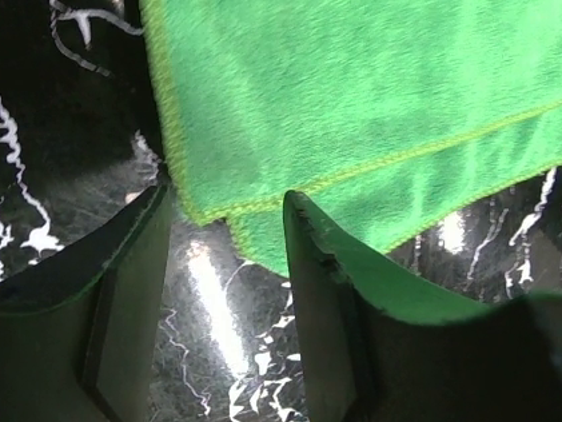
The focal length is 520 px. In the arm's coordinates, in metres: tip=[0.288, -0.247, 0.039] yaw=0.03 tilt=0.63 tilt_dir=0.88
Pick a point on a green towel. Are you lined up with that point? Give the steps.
Green towel: pixel (401, 7)
Where the gripper would land if lowered vertically: (202, 179)
Offset right in the picture ≈ 0.075 m
Offset up in the picture ≈ 0.049 m
Picture right, in the arm's axes = (cos(yaw), sin(yaw)) = (cos(0.03), sin(0.03)) = (1.000, 0.030)
Picture up, in the arm's axes = (-sin(yaw), cos(yaw)) = (-0.030, 1.000)
Move = offset right × picture right + offset up × picture up = 0.075 × (1.000, 0.030) + 0.049 × (-0.030, 1.000) = (0.074, 0.051) m
New position = tip + move = (0.288, -0.247) + (0.074, 0.051) = (0.362, -0.196) m
Length of the move = √(0.074² + 0.051²) = 0.090 m
Lined up (within 0.02 m)? 0.090 ≥ 0.02, so no
